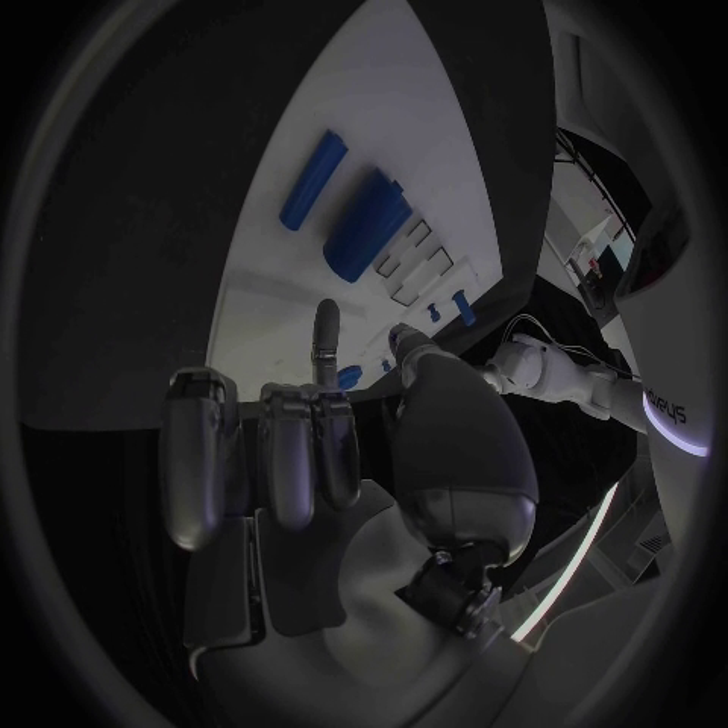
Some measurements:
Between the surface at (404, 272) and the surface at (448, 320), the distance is two hundred twenty-eight millimetres.
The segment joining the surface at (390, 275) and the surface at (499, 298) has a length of three hundred seventy-five millimetres.
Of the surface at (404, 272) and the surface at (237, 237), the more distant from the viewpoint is the surface at (404, 272).
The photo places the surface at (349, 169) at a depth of ninety-eight millimetres.
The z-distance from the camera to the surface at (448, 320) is three hundred seventy-two millimetres.
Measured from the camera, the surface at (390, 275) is one hundred eighty-five millimetres away.
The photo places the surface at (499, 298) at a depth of four hundred two millimetres.
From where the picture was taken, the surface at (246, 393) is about two hundred seventy-one millimetres away.
